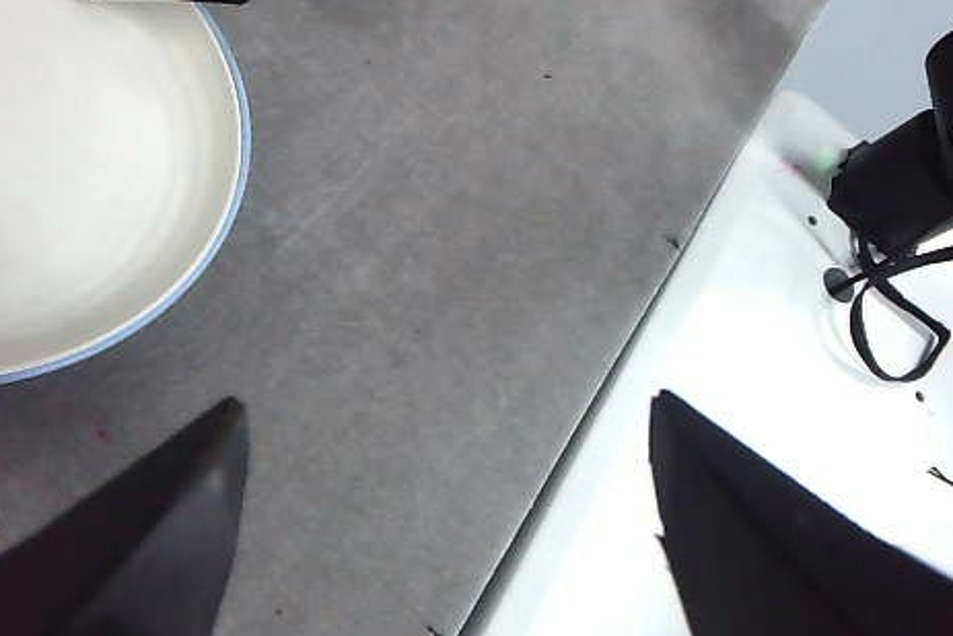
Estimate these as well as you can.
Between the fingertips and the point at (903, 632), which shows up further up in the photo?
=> In the photo, the fingertips appear further up.
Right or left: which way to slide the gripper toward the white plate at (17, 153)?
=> Going by the photo, left.
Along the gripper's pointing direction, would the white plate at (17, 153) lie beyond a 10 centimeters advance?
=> Yep.
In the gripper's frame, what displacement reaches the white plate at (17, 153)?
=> Move 15.7 centimeters to the left, 3.3 centimeters down and 21.7 centimeters forward.
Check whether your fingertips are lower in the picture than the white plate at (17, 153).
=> Yep.
